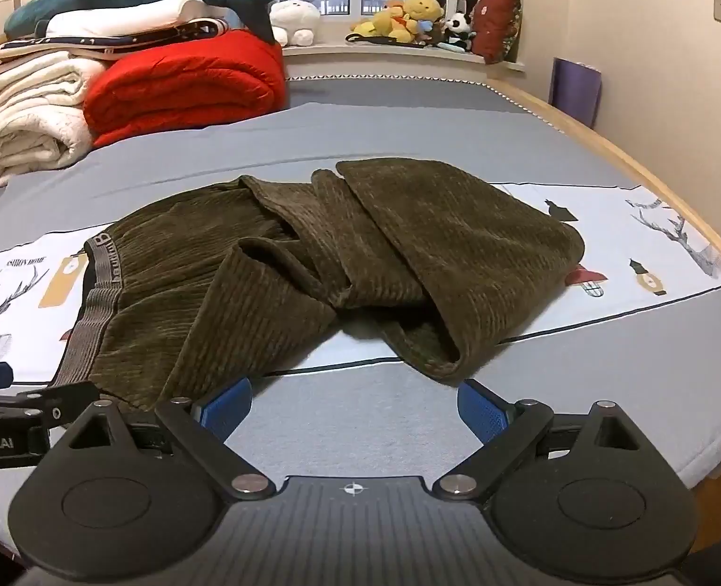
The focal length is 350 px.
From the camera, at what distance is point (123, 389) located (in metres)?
0.249

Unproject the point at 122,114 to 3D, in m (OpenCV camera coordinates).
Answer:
(-0.647, -0.491, 0.703)

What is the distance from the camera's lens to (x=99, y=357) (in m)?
0.266

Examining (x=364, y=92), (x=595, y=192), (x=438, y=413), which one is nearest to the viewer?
(x=438, y=413)

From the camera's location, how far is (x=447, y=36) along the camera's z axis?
49.54 inches

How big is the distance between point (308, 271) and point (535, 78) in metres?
1.471

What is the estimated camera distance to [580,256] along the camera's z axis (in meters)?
0.359

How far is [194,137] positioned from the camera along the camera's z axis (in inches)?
28.49

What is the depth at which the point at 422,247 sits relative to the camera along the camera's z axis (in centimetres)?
33.7

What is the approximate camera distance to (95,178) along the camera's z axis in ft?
1.982

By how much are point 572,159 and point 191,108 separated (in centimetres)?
96.4

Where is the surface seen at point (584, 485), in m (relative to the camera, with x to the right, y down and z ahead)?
(0.043, 0.036, 0.049)

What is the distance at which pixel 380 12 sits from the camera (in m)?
1.198

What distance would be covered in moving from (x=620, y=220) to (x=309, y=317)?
0.569m

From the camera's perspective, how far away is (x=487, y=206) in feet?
1.257

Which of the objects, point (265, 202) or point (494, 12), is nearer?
point (265, 202)

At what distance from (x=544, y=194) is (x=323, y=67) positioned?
107.5 cm

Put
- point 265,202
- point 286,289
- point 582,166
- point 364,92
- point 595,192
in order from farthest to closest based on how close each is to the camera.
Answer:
1. point 364,92
2. point 582,166
3. point 595,192
4. point 265,202
5. point 286,289

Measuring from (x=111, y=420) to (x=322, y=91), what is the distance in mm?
1189

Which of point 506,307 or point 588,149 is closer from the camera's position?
point 506,307

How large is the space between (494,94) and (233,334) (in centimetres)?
132.5

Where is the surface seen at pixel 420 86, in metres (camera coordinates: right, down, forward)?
(0.223, -0.757, 1.117)

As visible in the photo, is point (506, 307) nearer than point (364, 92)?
Yes
